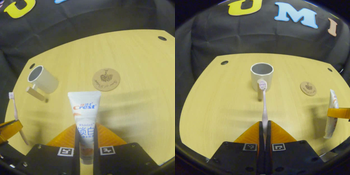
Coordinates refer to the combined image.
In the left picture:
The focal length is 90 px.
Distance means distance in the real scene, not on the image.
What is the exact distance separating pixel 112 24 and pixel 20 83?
0.764m

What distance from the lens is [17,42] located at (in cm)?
54.9

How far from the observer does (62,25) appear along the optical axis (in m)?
0.481

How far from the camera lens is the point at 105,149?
0.215ft

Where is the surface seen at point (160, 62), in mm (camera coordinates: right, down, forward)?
(283, -107, 252)

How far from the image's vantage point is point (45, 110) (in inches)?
11.84

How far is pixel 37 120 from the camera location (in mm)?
285

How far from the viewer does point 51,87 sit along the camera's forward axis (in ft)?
1.041

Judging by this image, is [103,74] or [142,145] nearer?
[142,145]

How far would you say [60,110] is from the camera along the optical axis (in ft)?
0.923

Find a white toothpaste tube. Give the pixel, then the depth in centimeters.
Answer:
[85, 114], 11.2 centimeters

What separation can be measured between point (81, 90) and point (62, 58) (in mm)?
278

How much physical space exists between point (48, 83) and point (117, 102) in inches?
9.44

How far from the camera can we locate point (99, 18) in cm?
41.0

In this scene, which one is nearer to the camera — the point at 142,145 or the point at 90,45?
the point at 142,145

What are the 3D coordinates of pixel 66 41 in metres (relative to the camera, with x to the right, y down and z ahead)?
(-0.165, -0.414, 0.608)

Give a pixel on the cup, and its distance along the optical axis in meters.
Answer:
(42,79), 0.269 meters

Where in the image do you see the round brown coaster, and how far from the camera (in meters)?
(106, 79), 0.293 meters

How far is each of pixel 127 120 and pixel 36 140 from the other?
0.316 m

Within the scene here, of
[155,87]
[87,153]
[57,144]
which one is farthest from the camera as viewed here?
[155,87]

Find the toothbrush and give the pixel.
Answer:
(16, 116)
